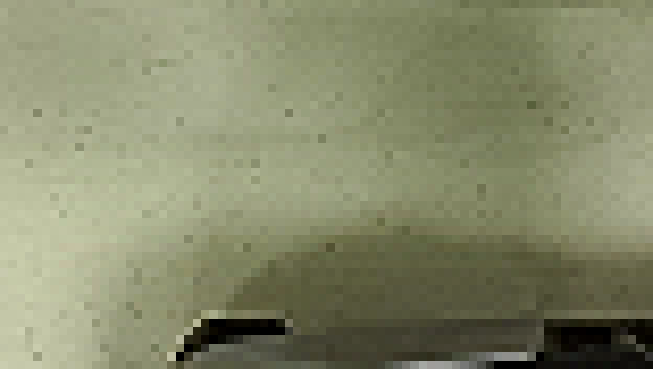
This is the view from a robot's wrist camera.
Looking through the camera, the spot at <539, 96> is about 68.8 centimeters away.
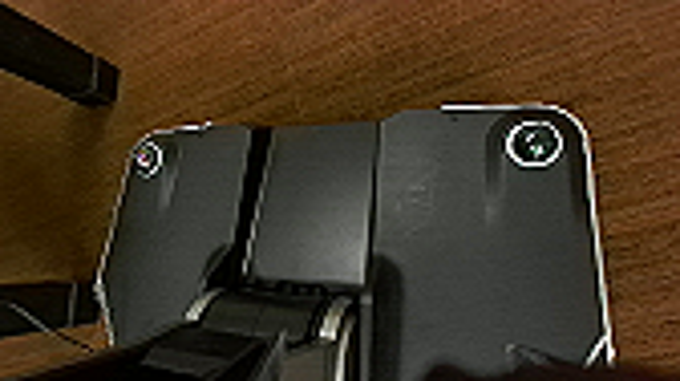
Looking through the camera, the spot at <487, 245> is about 40.0 centimeters away.
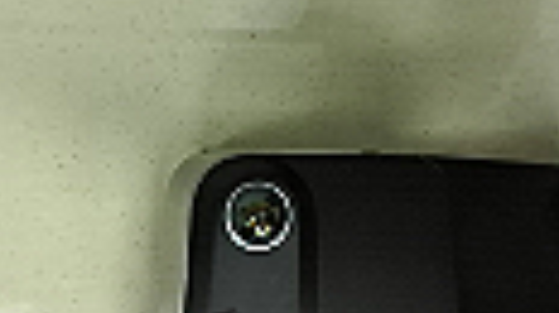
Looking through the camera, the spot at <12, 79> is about 60.9 centimeters away.
